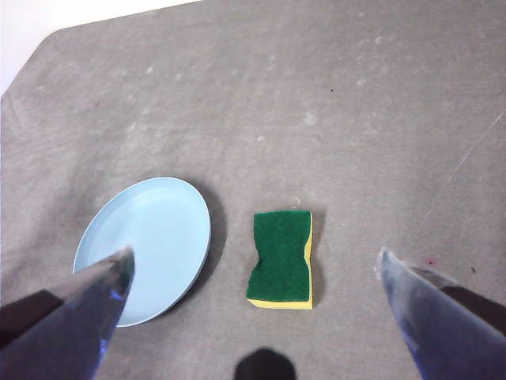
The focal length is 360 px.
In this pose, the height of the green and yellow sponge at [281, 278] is 0.038 m.
